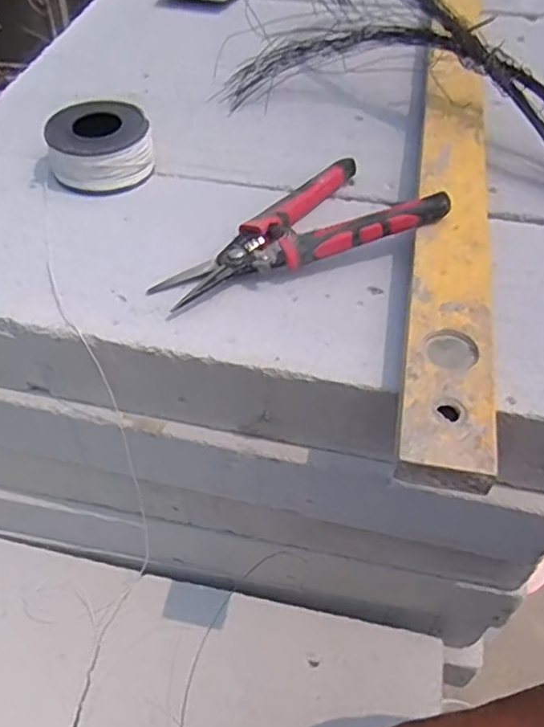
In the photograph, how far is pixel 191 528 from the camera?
56.7 centimetres

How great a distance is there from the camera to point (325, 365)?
39.8cm

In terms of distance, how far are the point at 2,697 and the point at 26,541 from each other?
0.15 meters

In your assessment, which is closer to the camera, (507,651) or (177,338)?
(177,338)

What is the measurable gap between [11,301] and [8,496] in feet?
0.79

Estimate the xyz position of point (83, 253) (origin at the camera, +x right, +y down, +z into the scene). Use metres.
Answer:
(-0.140, -0.081, 0.471)

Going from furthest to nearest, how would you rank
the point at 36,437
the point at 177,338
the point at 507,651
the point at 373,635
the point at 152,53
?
1. the point at 507,651
2. the point at 152,53
3. the point at 373,635
4. the point at 36,437
5. the point at 177,338

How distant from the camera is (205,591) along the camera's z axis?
59.8 centimetres

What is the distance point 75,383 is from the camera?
454mm

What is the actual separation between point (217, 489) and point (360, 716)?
241 millimetres

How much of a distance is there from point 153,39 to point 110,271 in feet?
1.26

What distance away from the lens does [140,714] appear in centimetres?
52.5

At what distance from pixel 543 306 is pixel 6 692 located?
540 millimetres

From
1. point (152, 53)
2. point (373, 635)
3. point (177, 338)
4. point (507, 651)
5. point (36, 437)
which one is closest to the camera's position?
point (177, 338)

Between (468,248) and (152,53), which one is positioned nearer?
(468,248)

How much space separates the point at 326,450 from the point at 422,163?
24.9 centimetres

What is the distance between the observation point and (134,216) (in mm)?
506

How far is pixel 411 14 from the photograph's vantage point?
570mm

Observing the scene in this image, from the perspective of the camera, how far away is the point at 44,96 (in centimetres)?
65.0

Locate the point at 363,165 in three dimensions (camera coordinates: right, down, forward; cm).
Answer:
(7.8, -16.9, 55.3)

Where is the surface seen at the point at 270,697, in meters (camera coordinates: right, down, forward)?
(-0.001, 0.295, 0.543)

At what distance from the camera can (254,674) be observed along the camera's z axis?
0.56 m

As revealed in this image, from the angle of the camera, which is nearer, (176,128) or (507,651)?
(176,128)
